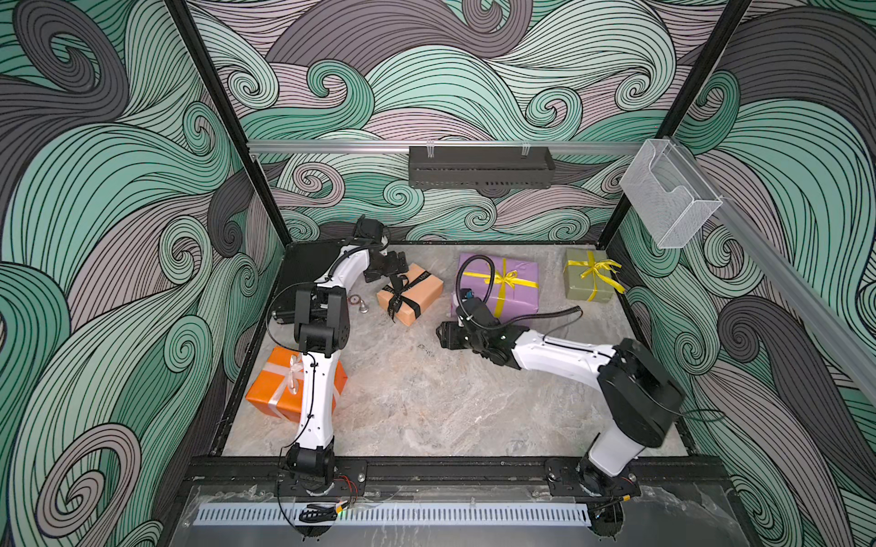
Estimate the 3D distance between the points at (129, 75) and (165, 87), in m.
0.087
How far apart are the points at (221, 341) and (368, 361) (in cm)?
39.5
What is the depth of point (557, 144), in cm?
97.7
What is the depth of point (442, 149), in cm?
97.0
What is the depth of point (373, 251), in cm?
82.3
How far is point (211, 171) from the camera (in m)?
0.855
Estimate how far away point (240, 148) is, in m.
0.959
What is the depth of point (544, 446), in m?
0.799
